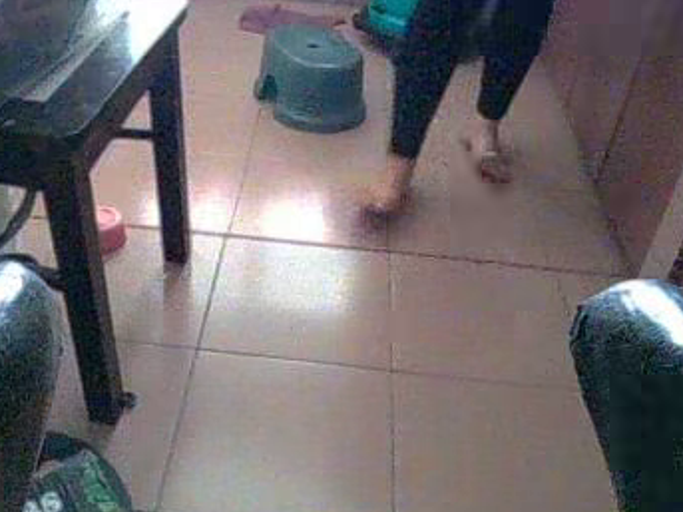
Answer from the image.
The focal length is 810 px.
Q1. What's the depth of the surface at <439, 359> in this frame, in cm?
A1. About 106.8 cm.

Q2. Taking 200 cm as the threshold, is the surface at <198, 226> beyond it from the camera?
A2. No.

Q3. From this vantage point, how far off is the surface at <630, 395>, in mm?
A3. About 89 mm.

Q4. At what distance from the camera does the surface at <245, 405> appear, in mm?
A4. About 989 mm.

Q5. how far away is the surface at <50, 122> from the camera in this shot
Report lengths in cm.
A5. About 69.8 cm.

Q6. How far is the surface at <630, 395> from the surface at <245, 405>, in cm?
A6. About 92.8 cm.

